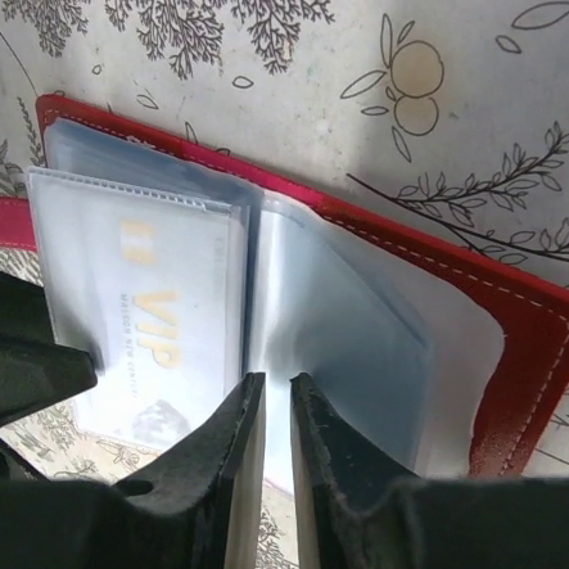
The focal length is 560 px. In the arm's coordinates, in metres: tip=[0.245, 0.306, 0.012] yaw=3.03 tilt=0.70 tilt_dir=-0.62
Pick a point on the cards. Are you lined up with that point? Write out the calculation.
Cards: pixel (143, 310)
Going straight down, the gripper lands at: (278, 381)
Gap right in the image ~ -0.035 m
Gap up in the image ~ 0.016 m
Image right, in the arm's axes = (cos(yaw), sin(yaw)) = (cos(3.03), sin(3.03)) = (-0.994, 0.111)
Image up, in the arm's axes = (-sin(yaw), cos(yaw)) = (-0.111, -0.994)
Move = gap right * image right + gap up * image up = -0.035 * (-0.994, 0.111) + 0.016 * (-0.111, -0.994) = (0.033, -0.020) m
New position = tip + move = (0.245, 0.306) + (0.033, -0.020) = (0.278, 0.286) m
Distance to move = sqrt(0.033**2 + (-0.020)**2) = 0.039 m
Lined up (within 0.02 m)? 0.039 >= 0.02, so no
